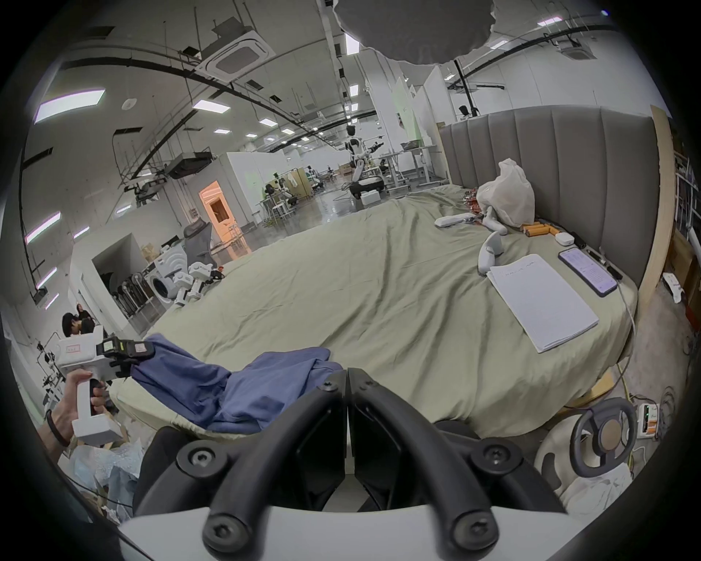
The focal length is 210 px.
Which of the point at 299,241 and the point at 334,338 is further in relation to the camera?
the point at 299,241

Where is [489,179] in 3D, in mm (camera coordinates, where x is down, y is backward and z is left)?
(-416, -661, -565)

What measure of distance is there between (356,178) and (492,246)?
404.3 cm

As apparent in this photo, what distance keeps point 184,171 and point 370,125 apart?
6431 millimetres

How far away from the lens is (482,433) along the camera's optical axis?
7.34 inches

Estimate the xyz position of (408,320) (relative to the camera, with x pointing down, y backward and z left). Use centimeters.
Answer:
(7.2, -36.0, -10.4)

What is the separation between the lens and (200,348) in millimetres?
501

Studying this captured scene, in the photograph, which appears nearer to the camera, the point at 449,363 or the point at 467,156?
the point at 449,363

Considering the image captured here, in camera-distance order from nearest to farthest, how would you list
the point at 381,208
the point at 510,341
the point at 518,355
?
the point at 518,355
the point at 510,341
the point at 381,208

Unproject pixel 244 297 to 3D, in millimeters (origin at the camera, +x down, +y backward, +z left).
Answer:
(62, -698, 393)

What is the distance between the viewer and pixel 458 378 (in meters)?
0.236

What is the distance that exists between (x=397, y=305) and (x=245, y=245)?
5.023 m

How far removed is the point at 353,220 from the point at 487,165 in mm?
682

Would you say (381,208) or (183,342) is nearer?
(183,342)

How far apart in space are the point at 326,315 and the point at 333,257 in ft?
0.985

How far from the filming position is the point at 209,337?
1.788 feet

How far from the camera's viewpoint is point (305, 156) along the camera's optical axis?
6.537 meters

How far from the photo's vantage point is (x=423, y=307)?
1.224 feet

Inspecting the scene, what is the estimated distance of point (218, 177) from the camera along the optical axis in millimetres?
5620

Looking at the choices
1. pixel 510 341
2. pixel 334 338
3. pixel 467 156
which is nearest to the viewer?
pixel 510 341

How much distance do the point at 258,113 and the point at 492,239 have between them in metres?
8.053

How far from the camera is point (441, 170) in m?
3.223

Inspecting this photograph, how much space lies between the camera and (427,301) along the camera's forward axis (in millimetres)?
382
